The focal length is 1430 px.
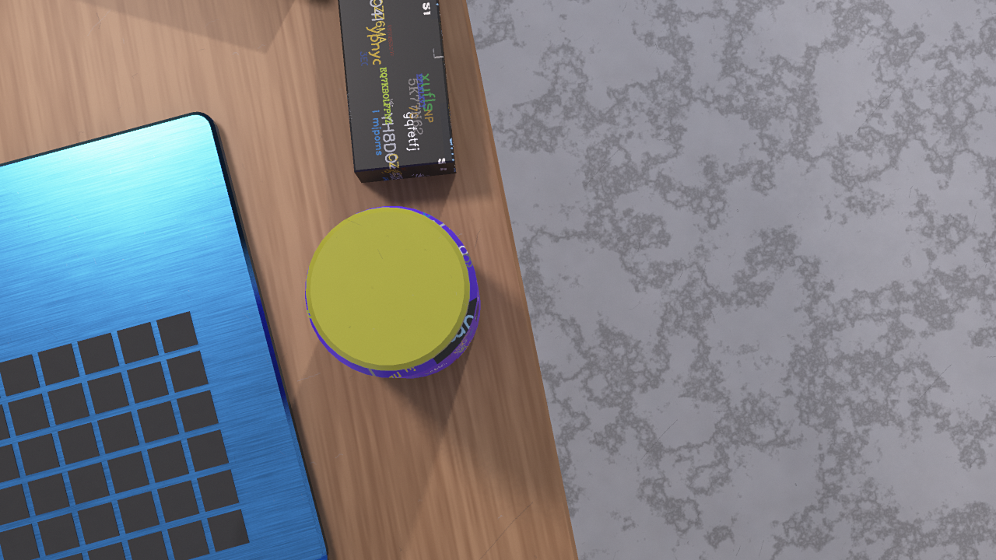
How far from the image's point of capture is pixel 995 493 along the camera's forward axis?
1484 millimetres

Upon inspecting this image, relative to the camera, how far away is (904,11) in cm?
152.0

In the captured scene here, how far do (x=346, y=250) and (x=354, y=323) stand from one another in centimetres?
2.8

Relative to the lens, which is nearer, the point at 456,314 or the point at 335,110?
the point at 456,314

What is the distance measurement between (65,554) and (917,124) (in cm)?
110.7

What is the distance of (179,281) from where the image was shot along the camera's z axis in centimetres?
66.8

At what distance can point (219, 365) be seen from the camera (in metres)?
0.665

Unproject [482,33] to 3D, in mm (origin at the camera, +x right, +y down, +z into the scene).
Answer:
(-17, -263, 1517)

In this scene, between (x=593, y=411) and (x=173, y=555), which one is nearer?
(x=173, y=555)

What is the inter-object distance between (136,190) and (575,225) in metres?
0.869

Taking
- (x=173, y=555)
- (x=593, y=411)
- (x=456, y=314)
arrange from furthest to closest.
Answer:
(x=593, y=411) > (x=173, y=555) > (x=456, y=314)

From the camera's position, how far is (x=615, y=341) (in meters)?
1.494

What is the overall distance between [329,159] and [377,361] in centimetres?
17.2

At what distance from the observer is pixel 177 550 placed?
65.8 cm

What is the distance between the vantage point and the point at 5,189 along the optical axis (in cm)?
67.1

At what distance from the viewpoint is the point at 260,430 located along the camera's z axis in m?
0.663

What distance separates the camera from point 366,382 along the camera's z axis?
2.220 feet

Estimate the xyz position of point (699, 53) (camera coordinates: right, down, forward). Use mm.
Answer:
(214, -241, 1516)

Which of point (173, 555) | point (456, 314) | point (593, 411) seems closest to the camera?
point (456, 314)

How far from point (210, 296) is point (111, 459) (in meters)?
0.088

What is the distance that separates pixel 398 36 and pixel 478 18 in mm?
884

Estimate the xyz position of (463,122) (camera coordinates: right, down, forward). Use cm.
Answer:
(-1.7, -7.6, 68.5)
